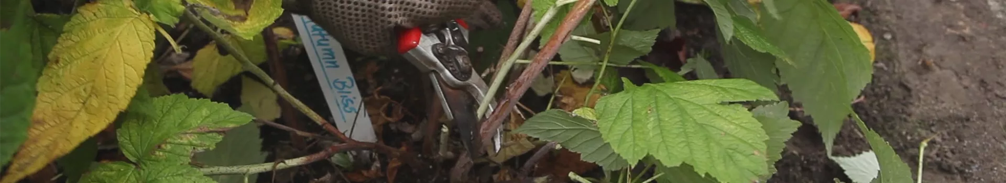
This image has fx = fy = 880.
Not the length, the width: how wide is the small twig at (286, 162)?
around 6 mm
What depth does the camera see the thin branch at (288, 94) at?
around 678 mm
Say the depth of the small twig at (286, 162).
around 636 mm
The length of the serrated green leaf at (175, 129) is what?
around 85 mm
